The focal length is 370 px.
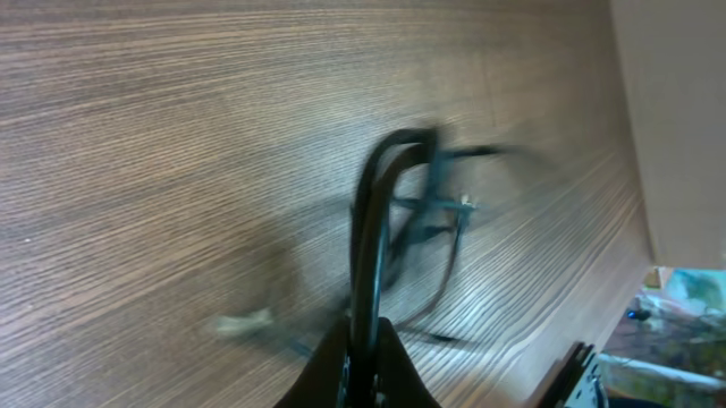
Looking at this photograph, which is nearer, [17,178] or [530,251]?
[17,178]

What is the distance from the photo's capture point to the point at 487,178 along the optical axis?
16.56 inches

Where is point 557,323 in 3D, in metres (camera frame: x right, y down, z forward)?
(0.269, 0.165, 0.507)

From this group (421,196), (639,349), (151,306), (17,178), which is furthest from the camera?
(639,349)

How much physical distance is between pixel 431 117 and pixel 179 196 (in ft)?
0.802

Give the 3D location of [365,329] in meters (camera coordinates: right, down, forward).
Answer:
(0.000, 0.028, 0.082)

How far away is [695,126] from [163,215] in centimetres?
86.3

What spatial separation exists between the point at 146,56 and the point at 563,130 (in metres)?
0.534

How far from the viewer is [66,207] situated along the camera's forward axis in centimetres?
19.1

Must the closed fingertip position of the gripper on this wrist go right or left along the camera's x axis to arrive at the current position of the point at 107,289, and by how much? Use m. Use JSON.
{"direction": "left", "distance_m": 0.140}

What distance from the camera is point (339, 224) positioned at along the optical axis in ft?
0.968

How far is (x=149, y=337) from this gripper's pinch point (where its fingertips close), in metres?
0.175

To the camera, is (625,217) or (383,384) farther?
(625,217)

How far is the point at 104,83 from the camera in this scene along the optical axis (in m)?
0.204

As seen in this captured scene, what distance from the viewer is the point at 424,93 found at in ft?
1.192

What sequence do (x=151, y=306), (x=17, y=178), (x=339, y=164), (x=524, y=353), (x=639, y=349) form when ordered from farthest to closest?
(x=639, y=349)
(x=524, y=353)
(x=339, y=164)
(x=151, y=306)
(x=17, y=178)

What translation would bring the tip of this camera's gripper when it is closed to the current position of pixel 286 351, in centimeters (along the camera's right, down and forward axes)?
(-5.4, 7.1, 16.7)

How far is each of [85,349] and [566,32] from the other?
0.688 meters

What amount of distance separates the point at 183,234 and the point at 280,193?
0.231ft

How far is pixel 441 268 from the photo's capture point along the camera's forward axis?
0.367 metres

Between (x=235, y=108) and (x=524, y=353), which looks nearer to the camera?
(x=235, y=108)

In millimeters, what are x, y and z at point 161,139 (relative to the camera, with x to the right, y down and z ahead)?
(-122, -39, 221)

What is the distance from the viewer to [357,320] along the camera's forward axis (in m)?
0.082

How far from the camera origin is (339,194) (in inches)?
11.67

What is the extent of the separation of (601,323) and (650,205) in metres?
0.325

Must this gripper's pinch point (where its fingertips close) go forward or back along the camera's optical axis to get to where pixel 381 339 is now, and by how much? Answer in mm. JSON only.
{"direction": "back", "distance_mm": 17}

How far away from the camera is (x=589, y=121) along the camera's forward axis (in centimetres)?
60.2
